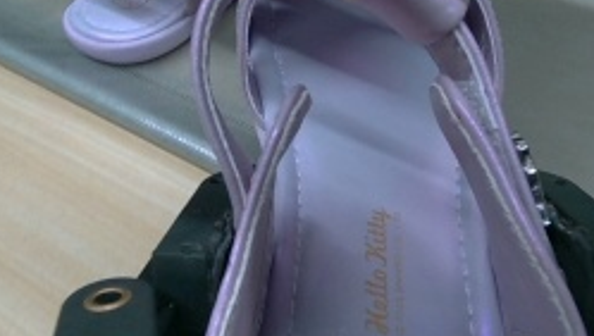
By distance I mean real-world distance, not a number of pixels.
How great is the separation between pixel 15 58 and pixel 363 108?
18.7cm

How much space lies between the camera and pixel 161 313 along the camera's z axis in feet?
0.23

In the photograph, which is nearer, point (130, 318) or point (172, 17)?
point (130, 318)

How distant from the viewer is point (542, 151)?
0.666ft

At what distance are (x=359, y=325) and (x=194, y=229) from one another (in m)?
0.03

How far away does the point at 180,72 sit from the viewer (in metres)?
0.23

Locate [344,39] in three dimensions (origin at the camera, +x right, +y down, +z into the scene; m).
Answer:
(0.012, -0.031, 0.123)

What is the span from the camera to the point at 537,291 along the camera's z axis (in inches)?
2.74

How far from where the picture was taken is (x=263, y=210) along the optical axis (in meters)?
0.08

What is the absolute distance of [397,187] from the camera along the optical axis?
9.7 centimetres

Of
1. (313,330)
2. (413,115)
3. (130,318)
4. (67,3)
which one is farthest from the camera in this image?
(67,3)

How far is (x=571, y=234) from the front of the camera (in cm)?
7.4

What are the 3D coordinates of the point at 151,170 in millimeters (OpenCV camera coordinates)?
(-56, 1, 205)

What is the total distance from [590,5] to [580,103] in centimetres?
7.8

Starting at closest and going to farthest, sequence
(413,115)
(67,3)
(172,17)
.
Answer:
(413,115) → (172,17) → (67,3)

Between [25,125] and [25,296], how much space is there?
79 millimetres

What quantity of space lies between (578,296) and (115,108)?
18.8cm

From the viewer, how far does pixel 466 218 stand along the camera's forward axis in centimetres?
9.4

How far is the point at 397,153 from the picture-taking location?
103mm

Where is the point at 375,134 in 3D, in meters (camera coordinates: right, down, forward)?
(0.017, -0.007, 0.107)

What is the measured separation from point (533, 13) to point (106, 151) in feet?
0.71

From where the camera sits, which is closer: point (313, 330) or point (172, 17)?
point (313, 330)

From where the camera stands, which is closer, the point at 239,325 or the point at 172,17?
the point at 239,325
